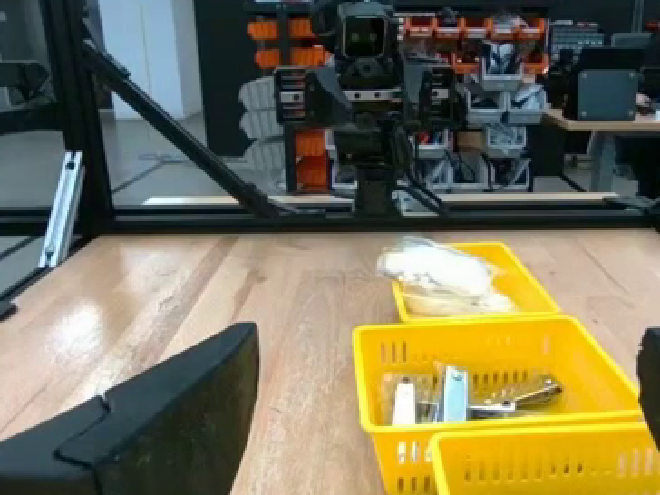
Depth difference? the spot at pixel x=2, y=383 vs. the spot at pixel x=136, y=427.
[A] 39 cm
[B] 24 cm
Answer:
A
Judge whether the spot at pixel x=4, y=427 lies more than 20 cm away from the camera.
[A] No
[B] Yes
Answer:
B
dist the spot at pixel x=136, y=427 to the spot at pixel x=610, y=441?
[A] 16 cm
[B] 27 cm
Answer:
B
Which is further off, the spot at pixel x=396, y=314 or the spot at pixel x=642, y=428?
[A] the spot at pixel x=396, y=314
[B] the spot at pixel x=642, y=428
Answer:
A
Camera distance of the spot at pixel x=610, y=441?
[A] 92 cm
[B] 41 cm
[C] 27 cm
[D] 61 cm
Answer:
C
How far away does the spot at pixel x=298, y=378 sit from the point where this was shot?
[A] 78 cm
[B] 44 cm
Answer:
B
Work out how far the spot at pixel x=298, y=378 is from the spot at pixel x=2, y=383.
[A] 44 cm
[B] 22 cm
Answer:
B
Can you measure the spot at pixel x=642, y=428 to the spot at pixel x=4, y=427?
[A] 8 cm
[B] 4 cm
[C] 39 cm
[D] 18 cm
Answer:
C
